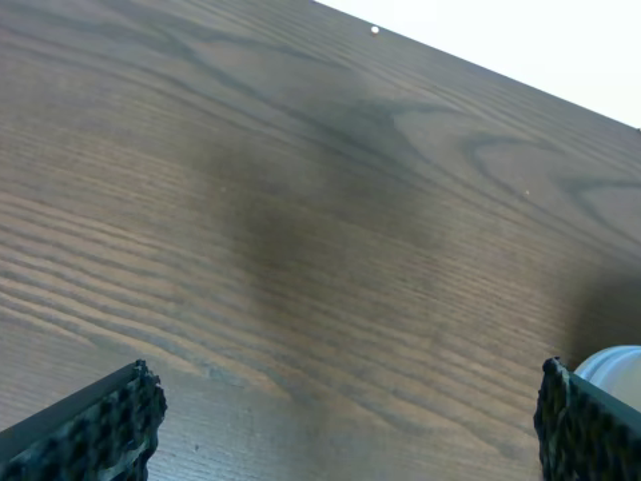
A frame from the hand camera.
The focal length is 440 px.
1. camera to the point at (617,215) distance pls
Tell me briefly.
The camera is 39.3 cm from the point at (617,215).
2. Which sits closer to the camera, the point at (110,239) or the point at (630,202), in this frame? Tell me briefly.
The nearer one is the point at (110,239).
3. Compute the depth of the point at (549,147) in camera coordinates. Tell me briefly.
Estimated at 40.6 cm.
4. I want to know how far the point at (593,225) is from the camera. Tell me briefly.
It's roughly 38.5 cm from the lens.
